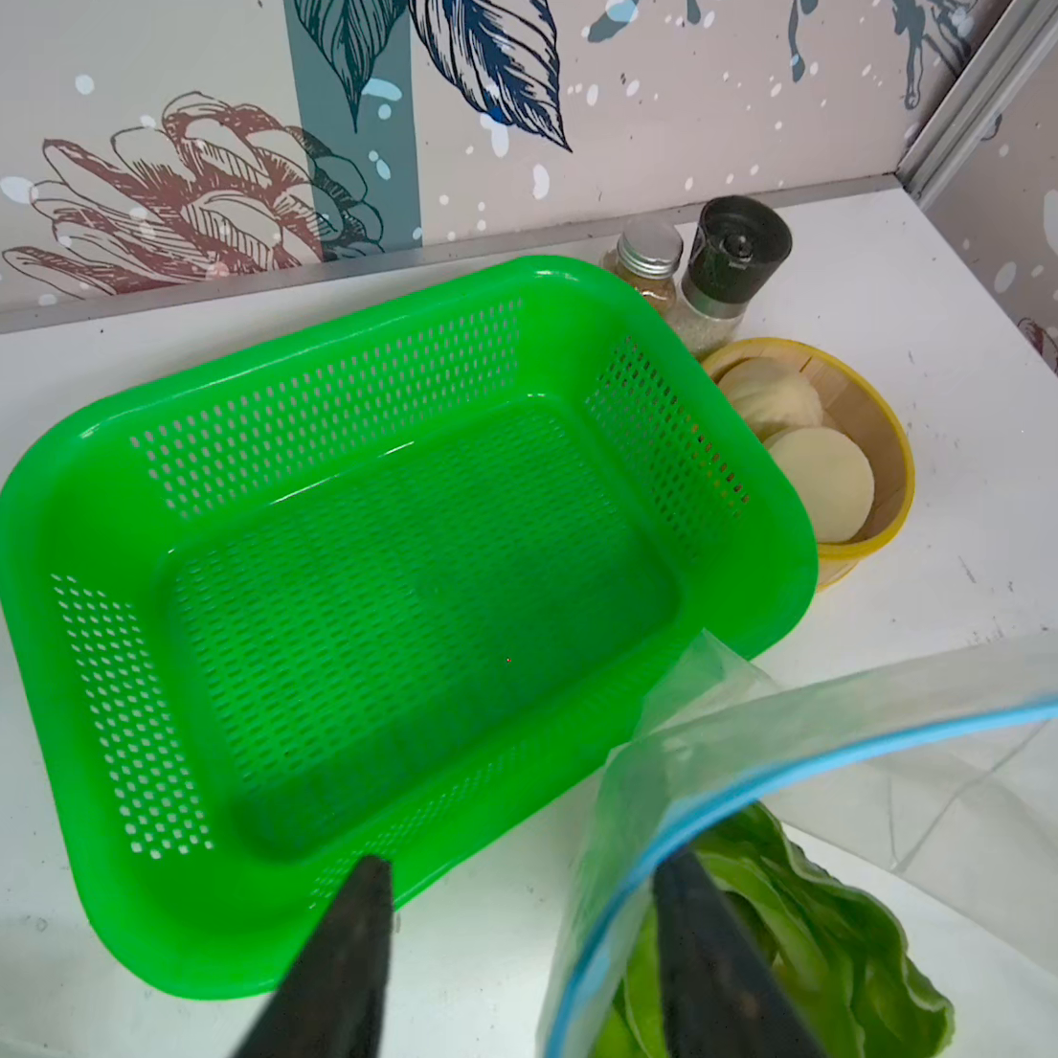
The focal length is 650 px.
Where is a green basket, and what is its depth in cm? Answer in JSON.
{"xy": [362, 559], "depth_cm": 41.2}
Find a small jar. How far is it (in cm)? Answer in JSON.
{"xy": [643, 256], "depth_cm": 41.4}
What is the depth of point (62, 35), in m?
0.382
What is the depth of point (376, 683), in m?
0.381
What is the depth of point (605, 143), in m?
0.584
